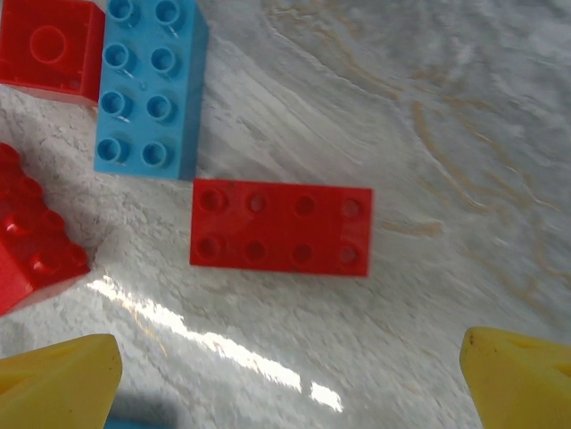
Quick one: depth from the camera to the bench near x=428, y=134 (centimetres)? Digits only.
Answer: 13.8
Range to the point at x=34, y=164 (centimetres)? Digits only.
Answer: 14.4
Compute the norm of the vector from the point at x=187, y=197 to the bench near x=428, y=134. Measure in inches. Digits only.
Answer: 3.9
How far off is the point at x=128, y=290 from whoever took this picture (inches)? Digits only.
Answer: 5.7
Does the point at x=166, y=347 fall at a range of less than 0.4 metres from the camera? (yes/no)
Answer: yes
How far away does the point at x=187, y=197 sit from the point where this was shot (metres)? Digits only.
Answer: 0.142
